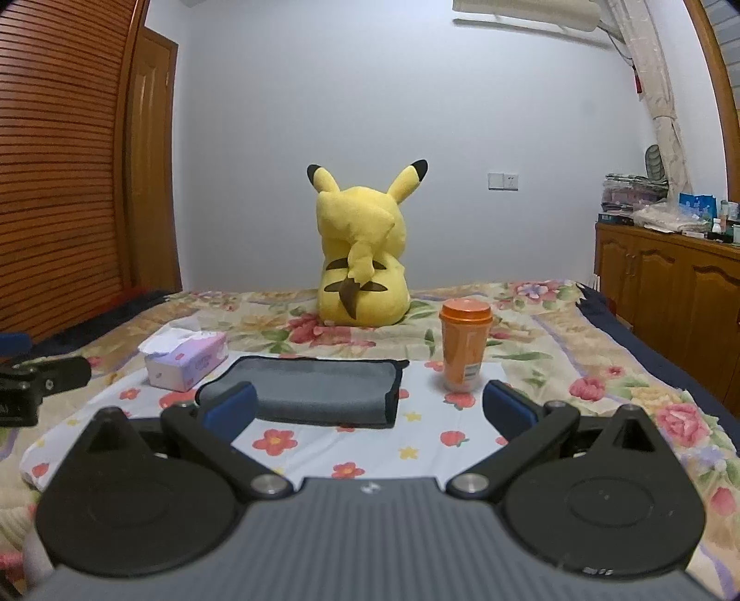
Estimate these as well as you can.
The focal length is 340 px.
Ranking the towel at column 319, row 390 and pixel column 290, row 103 by distance from the camera, which comes out farther?
Pixel column 290, row 103.

Check: pixel column 276, row 288 nearer than 1.6 metres to camera?
No.

Which is nearest the camera out of pixel column 281, row 164 and pixel column 506, row 345?
Pixel column 506, row 345.

How far do you reckon the towel at column 319, row 390 is from pixel column 506, row 345 in m? No need to be exact.
0.4 metres.

